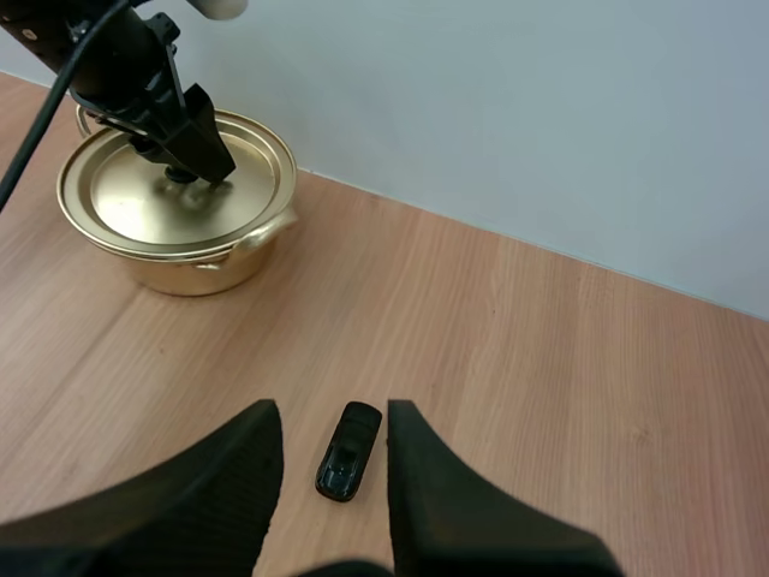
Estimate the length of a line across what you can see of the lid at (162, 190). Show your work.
True span ≈ 16.5 cm
Opposite edges: (61, 207), (295, 170)
Span in the image = √((295 − 61)² + (207 − 170)²) = 237 px
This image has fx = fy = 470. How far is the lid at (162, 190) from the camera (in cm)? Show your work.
Distance from the camera = focal length × true span / span in the image = 470 × 16.5 / 237 = 32.7 cm
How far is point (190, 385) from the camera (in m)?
0.332
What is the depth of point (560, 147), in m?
0.378
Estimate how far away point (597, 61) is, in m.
0.321
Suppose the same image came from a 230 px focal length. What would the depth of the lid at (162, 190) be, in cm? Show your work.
Distance from the camera = focal length × true span / span in the image = 230 × 16.5 / 237 = 16.0 cm
